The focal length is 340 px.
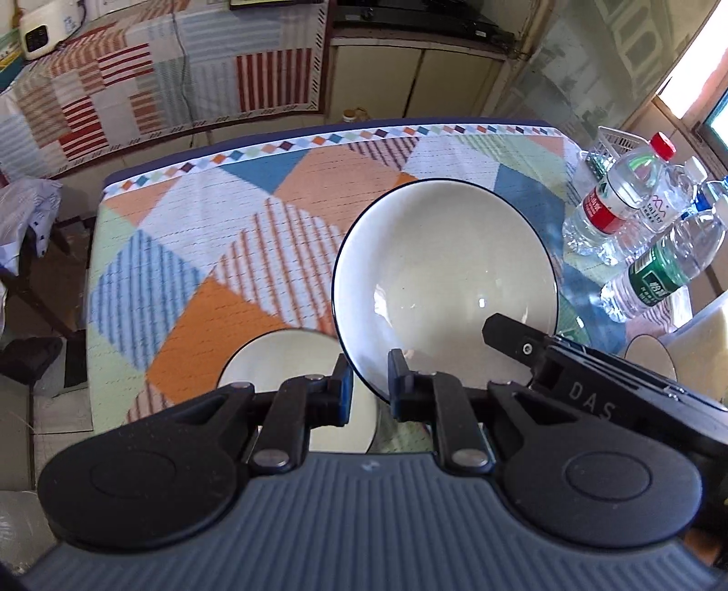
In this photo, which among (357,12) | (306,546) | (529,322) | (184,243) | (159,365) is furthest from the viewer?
(357,12)

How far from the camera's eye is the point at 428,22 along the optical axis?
3.169 ft

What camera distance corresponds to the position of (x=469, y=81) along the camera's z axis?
3.920ft

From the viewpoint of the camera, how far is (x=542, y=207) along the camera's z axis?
436 millimetres

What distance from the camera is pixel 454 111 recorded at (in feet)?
4.378

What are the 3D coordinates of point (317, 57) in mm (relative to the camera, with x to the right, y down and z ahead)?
(-165, -738, 945)

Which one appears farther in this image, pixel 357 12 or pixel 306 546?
pixel 357 12

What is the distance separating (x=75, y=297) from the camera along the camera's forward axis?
97.9 centimetres

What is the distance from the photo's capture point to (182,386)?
26.6 cm

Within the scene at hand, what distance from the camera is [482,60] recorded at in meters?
1.105

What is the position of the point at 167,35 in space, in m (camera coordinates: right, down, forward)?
(-0.586, -0.716, 0.665)

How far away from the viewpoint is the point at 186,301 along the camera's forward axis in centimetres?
30.4

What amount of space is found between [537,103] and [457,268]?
1.242 m

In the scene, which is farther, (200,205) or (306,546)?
(200,205)

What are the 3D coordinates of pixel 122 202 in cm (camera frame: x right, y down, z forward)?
(-31.5, -10.0, 34.6)

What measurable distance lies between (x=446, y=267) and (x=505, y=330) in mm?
44

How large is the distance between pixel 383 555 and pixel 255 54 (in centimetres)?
116.4

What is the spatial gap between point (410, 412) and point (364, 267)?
0.259 ft

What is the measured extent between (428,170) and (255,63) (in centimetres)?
83.6

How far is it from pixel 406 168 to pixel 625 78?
2.548 feet

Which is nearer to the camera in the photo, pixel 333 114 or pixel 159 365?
pixel 159 365

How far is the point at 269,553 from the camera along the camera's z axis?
1.44 inches

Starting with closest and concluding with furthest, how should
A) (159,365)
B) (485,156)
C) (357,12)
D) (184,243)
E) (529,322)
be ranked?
(529,322) < (159,365) < (184,243) < (485,156) < (357,12)
